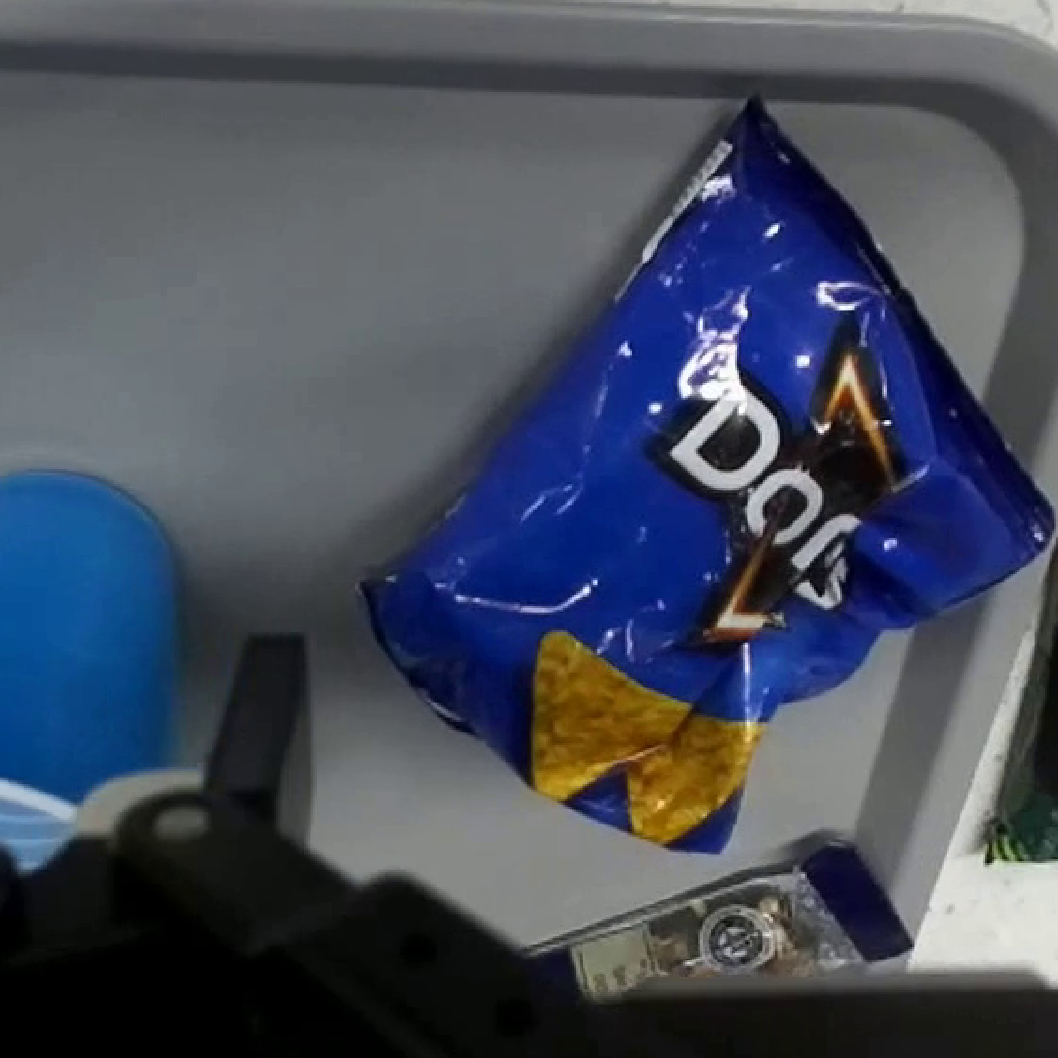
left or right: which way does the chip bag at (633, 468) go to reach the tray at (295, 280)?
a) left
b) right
a) left
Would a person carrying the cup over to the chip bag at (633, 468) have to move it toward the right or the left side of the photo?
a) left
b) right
b) right
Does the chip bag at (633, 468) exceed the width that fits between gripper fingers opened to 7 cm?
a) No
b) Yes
b) Yes
